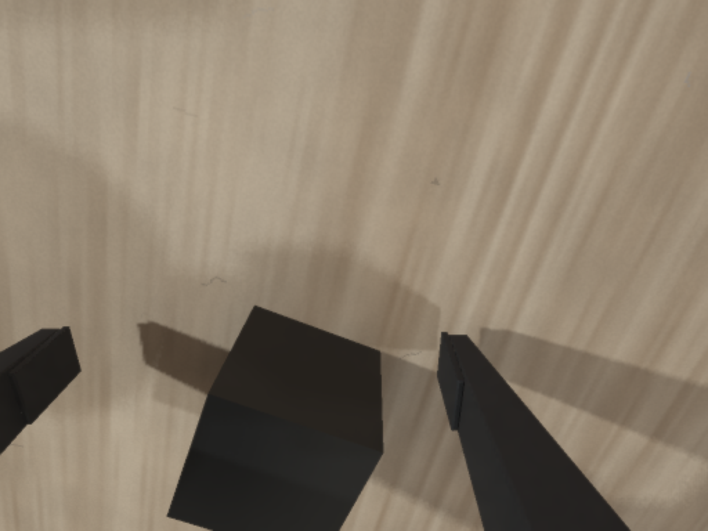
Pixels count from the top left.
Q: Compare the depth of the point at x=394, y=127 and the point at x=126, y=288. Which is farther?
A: point at x=126, y=288
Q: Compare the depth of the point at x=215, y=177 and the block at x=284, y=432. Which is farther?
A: point at x=215, y=177
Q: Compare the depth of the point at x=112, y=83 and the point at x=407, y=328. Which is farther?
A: point at x=407, y=328
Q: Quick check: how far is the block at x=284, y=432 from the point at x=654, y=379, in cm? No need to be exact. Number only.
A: 11
